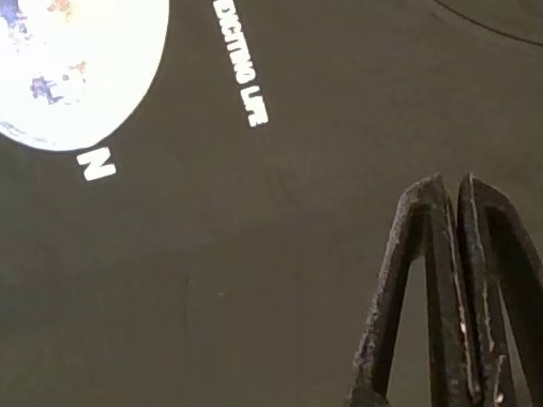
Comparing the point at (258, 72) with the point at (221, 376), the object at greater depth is the point at (221, 376).
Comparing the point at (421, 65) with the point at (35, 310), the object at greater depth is the point at (35, 310).
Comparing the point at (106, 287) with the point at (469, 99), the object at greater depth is the point at (106, 287).
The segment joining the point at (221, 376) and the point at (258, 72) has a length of 146 mm.
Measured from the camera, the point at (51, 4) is 320 mm away.
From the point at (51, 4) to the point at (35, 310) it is 155 mm.
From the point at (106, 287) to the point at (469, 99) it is 201 mm.
